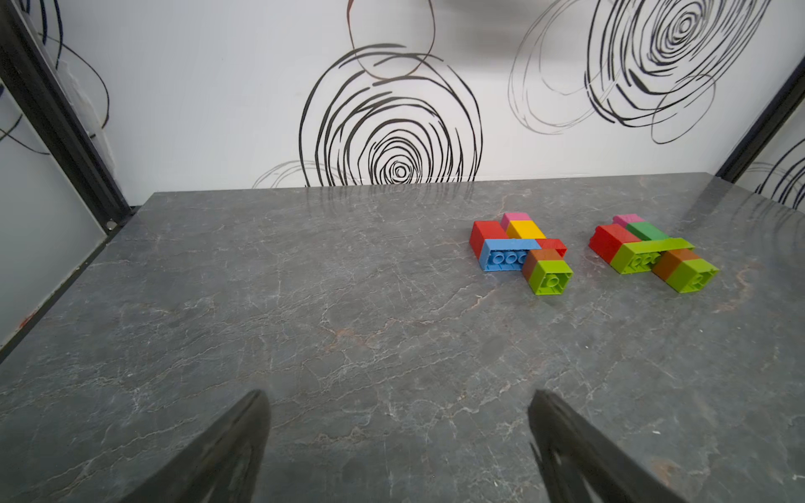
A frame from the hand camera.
end effector to the small pink brick @ (621, 219) axial: 12.2 in
side offset from the gripper to the yellow brick @ (524, 229): 6.2 in right
L/R of the small pink brick @ (621, 219) w.r.t. gripper: right
Euclidean distance to the lime green brick @ (694, 273) from fingertips: 15.7 in
forward gap from the jaw tips along the approach axis to the yellow brick @ (524, 229): 10.6 in
